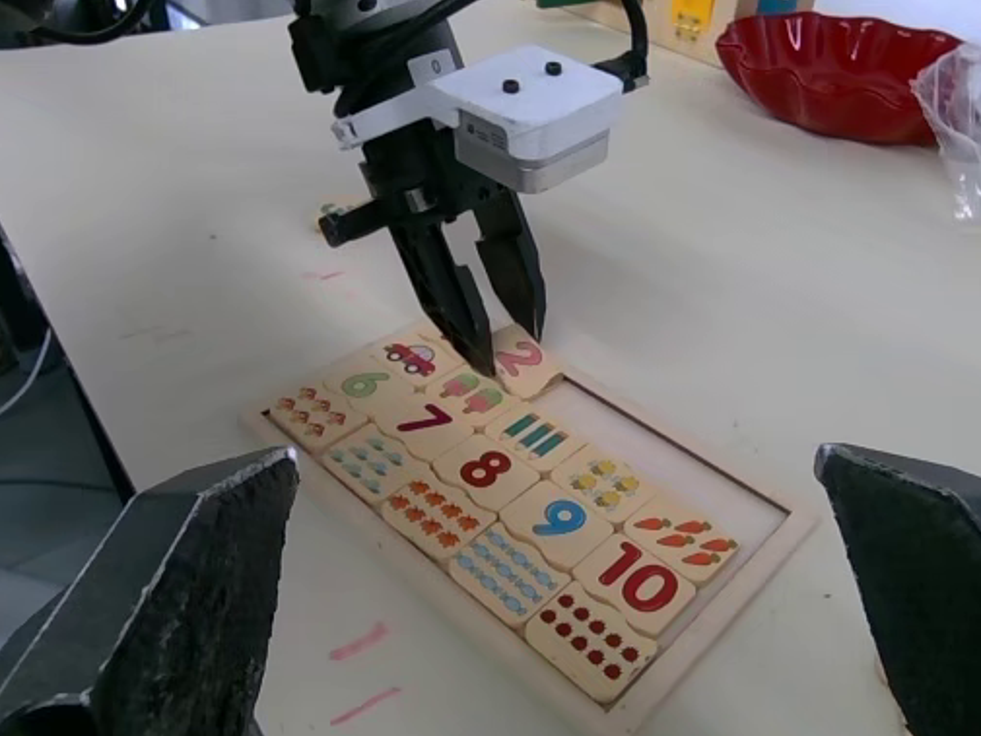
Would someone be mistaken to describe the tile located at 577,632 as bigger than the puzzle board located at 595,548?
yes
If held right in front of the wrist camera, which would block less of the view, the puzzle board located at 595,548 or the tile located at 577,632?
the tile
